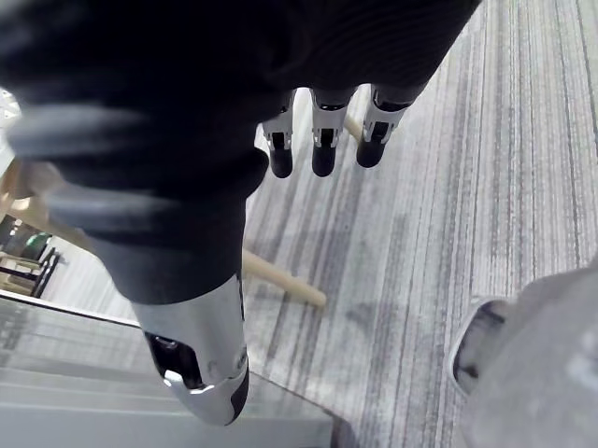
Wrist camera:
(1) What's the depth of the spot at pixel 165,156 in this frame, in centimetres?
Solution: Roughly 4.5 centimetres from the viewpoint.
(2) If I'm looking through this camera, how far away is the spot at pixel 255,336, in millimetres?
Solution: Estimated at 550 millimetres.
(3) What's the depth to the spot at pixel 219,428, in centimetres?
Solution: Depth: 25.2 centimetres.
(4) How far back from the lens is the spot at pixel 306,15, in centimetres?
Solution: It's roughly 4.8 centimetres from the lens.
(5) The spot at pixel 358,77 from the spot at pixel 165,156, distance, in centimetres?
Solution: 5.0 centimetres or so.
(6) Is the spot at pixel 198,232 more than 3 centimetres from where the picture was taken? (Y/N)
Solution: Y
